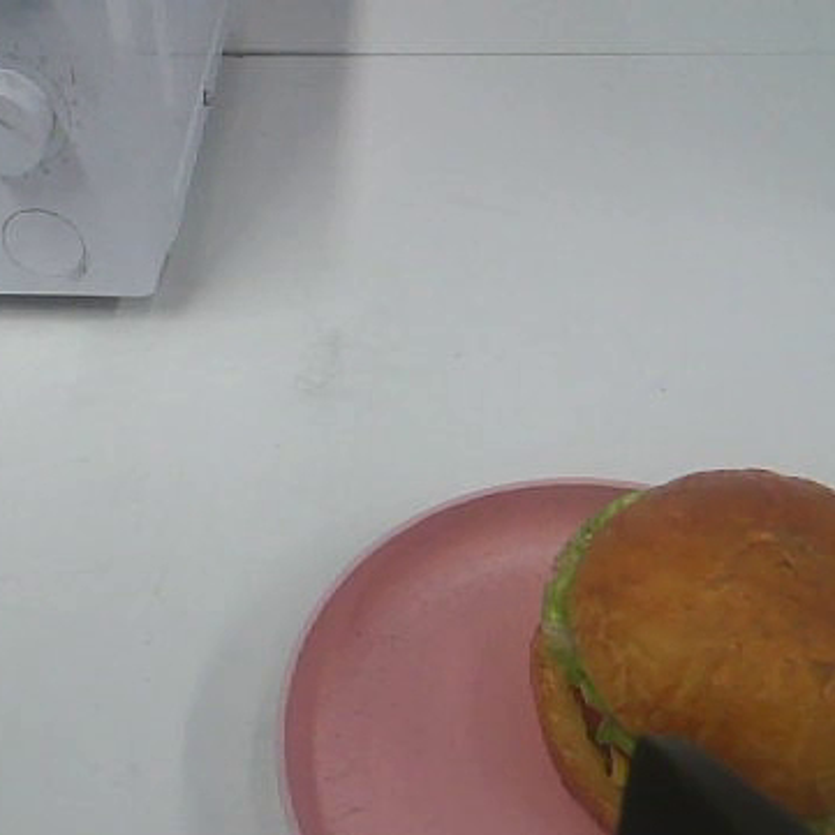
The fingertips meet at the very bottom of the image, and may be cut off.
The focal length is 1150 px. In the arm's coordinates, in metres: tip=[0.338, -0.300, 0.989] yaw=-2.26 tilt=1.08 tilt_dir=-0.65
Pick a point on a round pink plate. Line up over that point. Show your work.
Round pink plate: at (415, 766)
Where the gripper would land: below the image
Gap right in the image ≈ 0.026 m
Gap up in the image ≈ 0.132 m
Image right, in the arm's axes = (cos(yaw), sin(yaw)) = (cos(-2.26), sin(-2.26)) = (-0.636, -0.772)
Image up, in the arm's axes = (-sin(yaw), cos(yaw)) = (0.772, -0.636)
Move = gap right · image right + gap up · image up = 0.026 · (-0.636, -0.772) + 0.132 · (0.772, -0.636) = (0.085, -0.104) m
New position = tip + move = (0.338, -0.300) + (0.085, -0.104) = (0.423, -0.404) m
Distance to move = √(0.085² + (-0.104)²) = 0.134 m
Already lined up (within 0.02 m)? 0.134 ≥ 0.02, so no
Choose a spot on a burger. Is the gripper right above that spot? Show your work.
Burger: at (750, 637)
Where the gripper would land: below the image
Gap right in the image ≈ 0.108 m
Gap up in the image ≈ 0.113 m
Image right, in the arm's axes = (cos(yaw), sin(yaw)) = (cos(-2.26), sin(-2.26)) = (-0.636, -0.772)
Image up, in the arm's axes = (-sin(yaw), cos(yaw)) = (0.772, -0.636)
Move = gap right · image right + gap up · image up = 0.108 · (-0.636, -0.772) + 0.113 · (0.772, -0.636) = (0.019, -0.155) m
New position = tip + move = (0.338, -0.300) + (0.019, -0.155) = (0.357, -0.455) m
Distance to move = √(0.019² + (-0.155)²) = 0.156 m
Lined up (within 0.02 m)? 0.156 ≥ 0.02, so no
